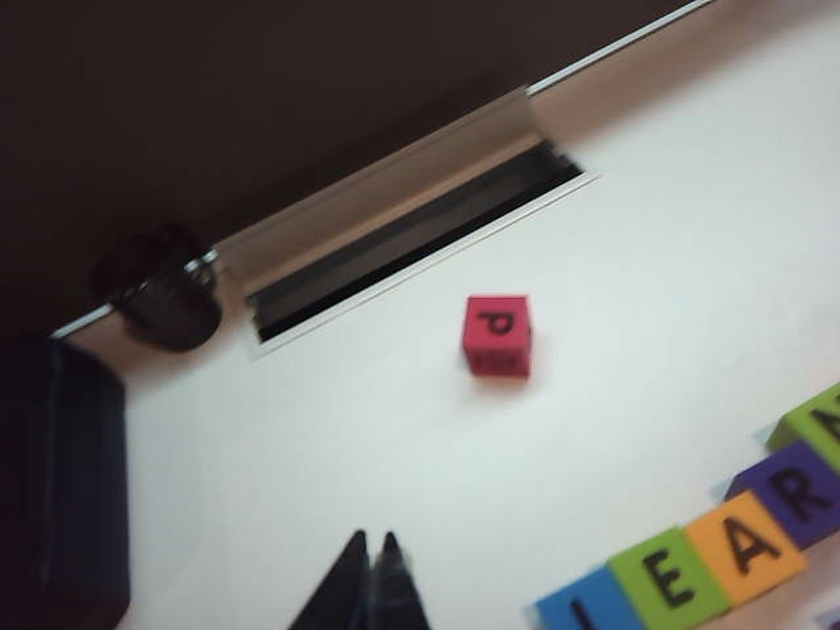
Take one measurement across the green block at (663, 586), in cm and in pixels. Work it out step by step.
Physical size ≈ 4.7 cm
Edges: (634, 605), (703, 563)
Size in the image = √((703 − 634)² + (605 − 563)²) = 81 px
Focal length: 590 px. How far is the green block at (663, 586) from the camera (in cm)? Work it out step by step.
Distance from the camera = focal length × physical size / size in the image = 590 × 4.7 / 81 = 34.2 cm
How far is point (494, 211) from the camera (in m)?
0.60
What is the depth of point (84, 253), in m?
0.57
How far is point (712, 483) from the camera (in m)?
0.41
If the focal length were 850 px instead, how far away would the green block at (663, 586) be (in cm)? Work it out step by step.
Distance from the camera = focal length × physical size / size in the image = 850 × 4.7 / 81 = 49.3 cm
